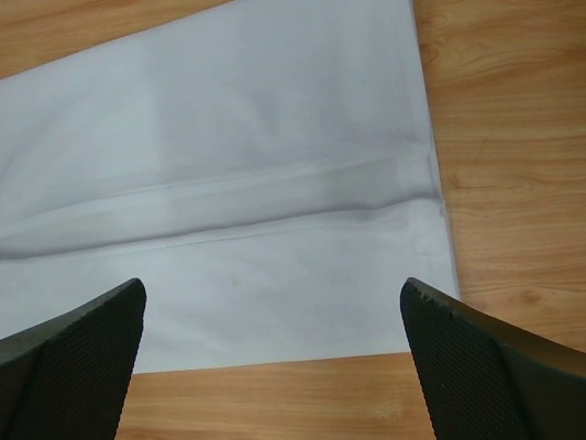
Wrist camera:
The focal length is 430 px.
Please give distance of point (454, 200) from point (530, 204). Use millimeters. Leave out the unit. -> 42
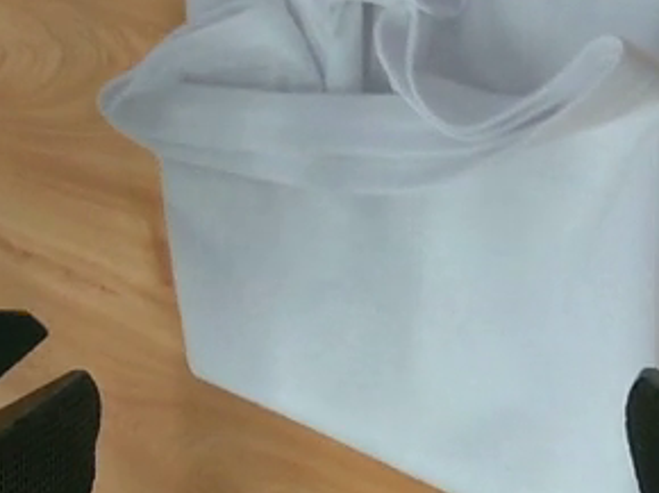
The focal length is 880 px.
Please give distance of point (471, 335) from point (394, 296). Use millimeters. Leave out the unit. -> 36
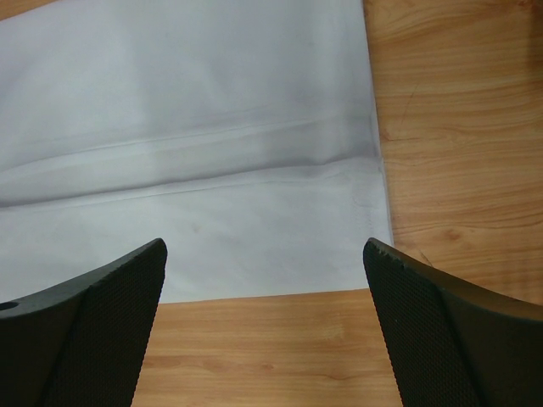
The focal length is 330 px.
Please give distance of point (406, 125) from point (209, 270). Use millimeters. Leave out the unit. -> 179
